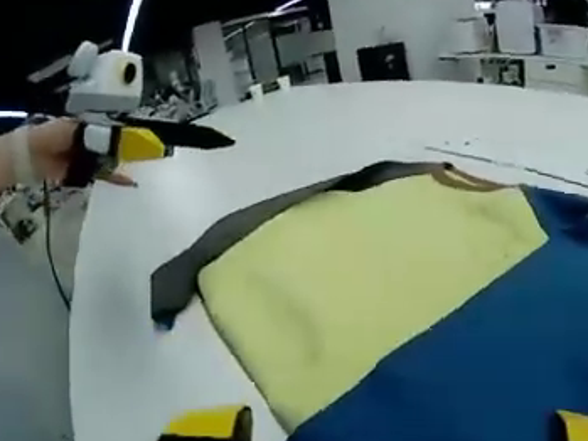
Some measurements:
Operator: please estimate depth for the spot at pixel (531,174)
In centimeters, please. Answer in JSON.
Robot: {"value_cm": 36.3}
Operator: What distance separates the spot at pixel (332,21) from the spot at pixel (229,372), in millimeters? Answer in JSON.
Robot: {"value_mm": 3458}
